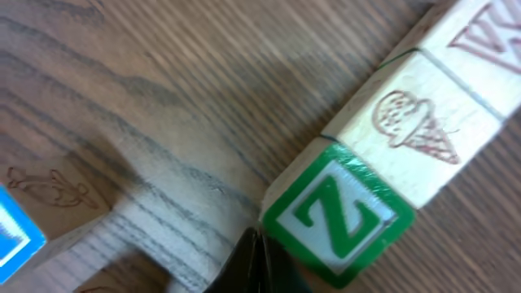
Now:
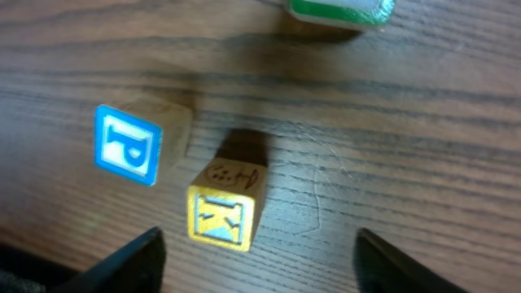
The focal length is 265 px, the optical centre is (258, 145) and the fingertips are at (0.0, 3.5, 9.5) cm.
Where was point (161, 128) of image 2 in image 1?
[45, 238]
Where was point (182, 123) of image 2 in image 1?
[85, 225]
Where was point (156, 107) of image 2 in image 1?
[65, 193]
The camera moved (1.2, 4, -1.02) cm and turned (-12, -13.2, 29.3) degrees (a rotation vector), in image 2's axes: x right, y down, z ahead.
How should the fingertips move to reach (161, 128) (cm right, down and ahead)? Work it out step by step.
Match in image 1: (45, 238)
Lens distortion: small
With the camera's turn undone = (45, 238) rotated by (12, 13.2, -29.3) degrees = (184, 235)
Disparity in y = 235 - 128 = 107 px
Pixels from centre = 235 - 145 = 90 px
Depth = (focal length * move down - pixels from centre * move ahead) / disparity = (265 * 4 - 90 * (-1.02)) / 107 = (1060 - (-91.8)) / 107 = 1151.8 / 107 = 10.8 cm
Right of the camera = (x - centre x) * depth / focal length = (161 - 258) * 10.8 / 265 = -4.0 cm
Down from the camera = (y - centre y) * depth / focal length = (128 - 145) * 10.8 / 265 = -0.7 cm
From the fingertips = (right, down, depth) - fingertips = (-4.0, -0.7, 10.8) - (0.0, 3.5, 9.5) = (-4.0, -4.2, 1.3) cm
Would the fingertips close on that exact spot? no
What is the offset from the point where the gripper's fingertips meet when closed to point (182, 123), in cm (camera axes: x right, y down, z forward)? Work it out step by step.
Match in image 1: (85, 225)
Lens distortion: small
With the camera's turn undone = (85, 225) rotated by (12, 13.2, -29.3) degrees = (205, 213)
Disparity in y = 213 - 123 = 90 px
Pixels from centre = 213 - 145 = 68 px
Depth = (focal length * move down - pixels from centre * move ahead) / disparity = (265 * 4 - 68 * (-1.02)) / 90 = (1060 - (-69.36)) / 90 = 1129.36 / 90 = 12.5 cm
Right of the camera = (x - centre x) * depth / focal length = (182 - 258) * 12.5 / 265 = -3.6 cm
Down from the camera = (y - centre y) * depth / focal length = (123 - 145) * 12.5 / 265 = -1.0 cm
From the fingertips = (right, down, depth) - fingertips = (-3.6, -1.0, 12.5) - (0.0, 3.5, 9.5) = (-3.6, -4.5, 3.0) cm
Would the fingertips close on that exact spot? no
